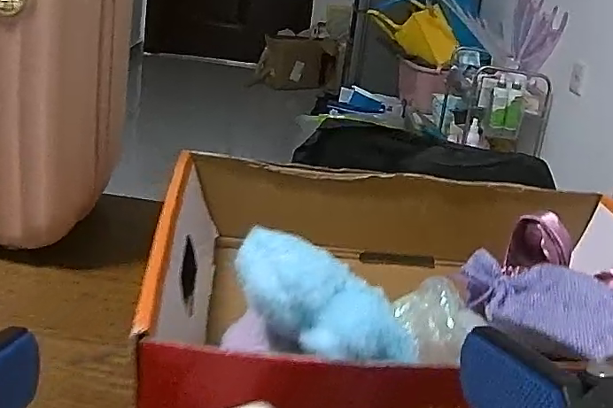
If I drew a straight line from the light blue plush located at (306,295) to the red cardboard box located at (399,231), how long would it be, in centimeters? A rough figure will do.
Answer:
approx 23 cm
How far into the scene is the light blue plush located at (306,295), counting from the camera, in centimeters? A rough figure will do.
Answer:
It's roughly 26 cm from the lens.
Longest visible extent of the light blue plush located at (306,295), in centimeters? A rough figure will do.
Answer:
Around 8 cm long.
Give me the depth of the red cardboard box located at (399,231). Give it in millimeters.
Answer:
It's about 471 mm away.
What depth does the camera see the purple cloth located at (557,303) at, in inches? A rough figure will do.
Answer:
The depth is 12 in.
